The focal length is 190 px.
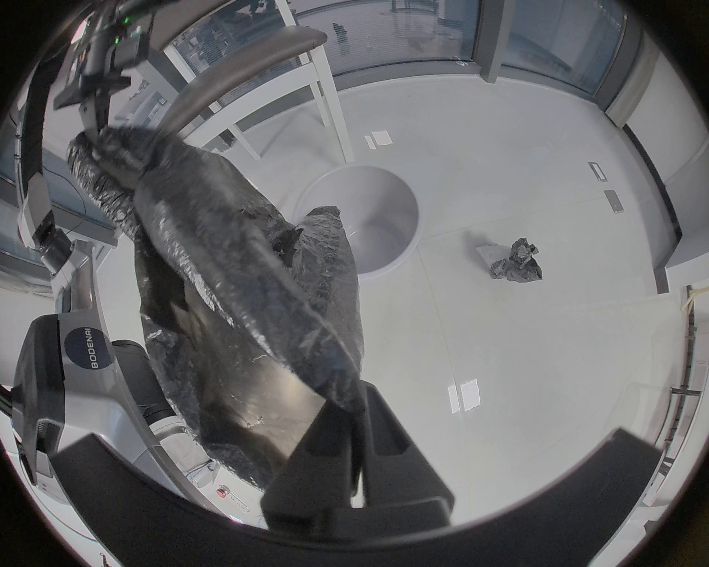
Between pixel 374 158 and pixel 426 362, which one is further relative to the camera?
pixel 374 158

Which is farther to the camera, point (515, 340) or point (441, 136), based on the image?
point (441, 136)

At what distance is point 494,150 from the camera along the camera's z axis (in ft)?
1.722

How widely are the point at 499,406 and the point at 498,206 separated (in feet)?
1.969

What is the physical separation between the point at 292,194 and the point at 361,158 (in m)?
0.279

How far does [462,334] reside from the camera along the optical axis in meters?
0.461

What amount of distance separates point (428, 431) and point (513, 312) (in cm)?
41.1

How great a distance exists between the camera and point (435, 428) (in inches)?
16.88

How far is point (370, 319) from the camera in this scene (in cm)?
51.2

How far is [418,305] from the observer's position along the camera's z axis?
1.624ft

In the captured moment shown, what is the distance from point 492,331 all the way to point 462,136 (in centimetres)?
70.6

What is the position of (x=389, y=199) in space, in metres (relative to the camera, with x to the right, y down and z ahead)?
(0.074, -0.178, 0.380)

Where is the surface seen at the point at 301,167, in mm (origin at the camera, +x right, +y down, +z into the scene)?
(-199, -443, 647)

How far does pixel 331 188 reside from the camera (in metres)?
0.360

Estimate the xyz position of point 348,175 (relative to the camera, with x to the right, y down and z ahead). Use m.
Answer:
(-0.012, -0.212, 0.344)

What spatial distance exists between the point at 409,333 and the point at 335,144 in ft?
2.381

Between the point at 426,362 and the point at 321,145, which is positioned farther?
the point at 321,145

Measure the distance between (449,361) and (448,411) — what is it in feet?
0.475

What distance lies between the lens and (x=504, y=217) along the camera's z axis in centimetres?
48.4

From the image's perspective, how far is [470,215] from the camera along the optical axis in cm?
50.6

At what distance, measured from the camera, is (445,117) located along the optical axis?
585 mm
